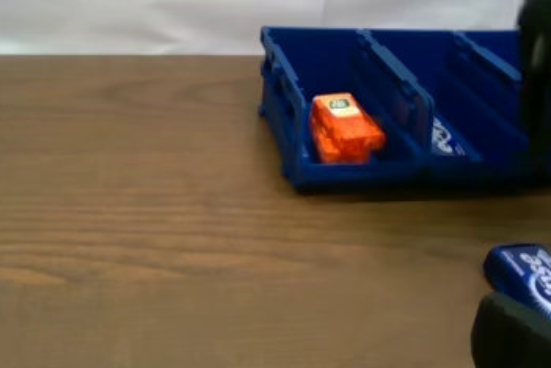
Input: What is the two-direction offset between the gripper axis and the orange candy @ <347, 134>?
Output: right: 3.3in, then down: 4.1in
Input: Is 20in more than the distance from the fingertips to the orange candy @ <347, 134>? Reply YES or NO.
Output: YES
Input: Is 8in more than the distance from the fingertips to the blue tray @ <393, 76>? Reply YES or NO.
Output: NO
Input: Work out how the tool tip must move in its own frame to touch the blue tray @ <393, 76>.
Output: right: 4.8in, then down: 2.7in, then forward: 13.0in
